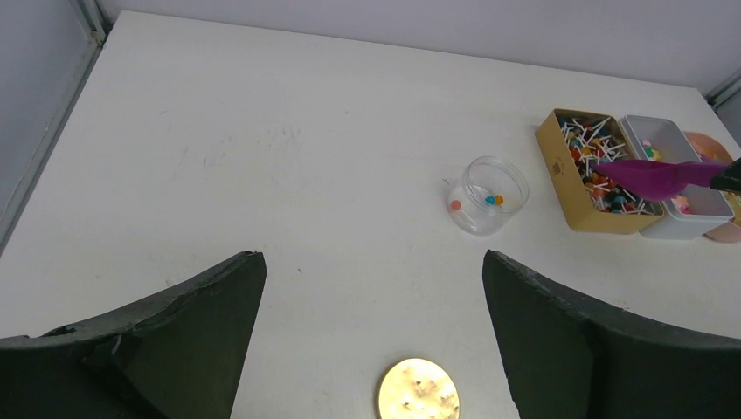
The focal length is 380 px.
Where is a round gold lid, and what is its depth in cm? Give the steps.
Position in the image: (418, 394)
Opposite edges: (378, 388), (454, 388)
Size in the image = 454 - 378 = 76 px
True size ≈ 7.8 cm
Distance from the camera = focal length * true size / size in the image = 380 * 7.8 / 76 = 39.0 cm
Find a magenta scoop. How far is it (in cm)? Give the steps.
Position in the image: (654, 179)
Opposite edges: (659, 199), (661, 162)
Size in the image = sqrt((661 - 659)^2 + (199 - 162)^2) = 37 px
True size ≈ 4.4 cm
Distance from the camera = focal length * true size / size in the image = 380 * 4.4 / 37 = 45.2 cm
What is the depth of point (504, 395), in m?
0.392
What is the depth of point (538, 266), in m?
0.484
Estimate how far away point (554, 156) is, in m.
0.564
